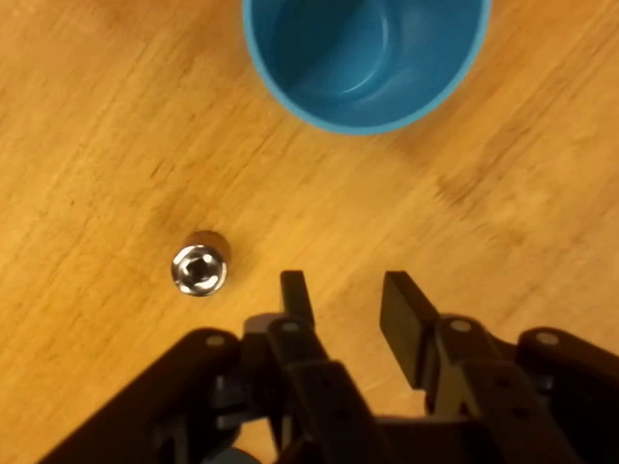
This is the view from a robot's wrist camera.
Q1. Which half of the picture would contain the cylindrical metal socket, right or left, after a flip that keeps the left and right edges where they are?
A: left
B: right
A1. A

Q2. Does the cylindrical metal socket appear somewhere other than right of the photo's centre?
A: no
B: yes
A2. B

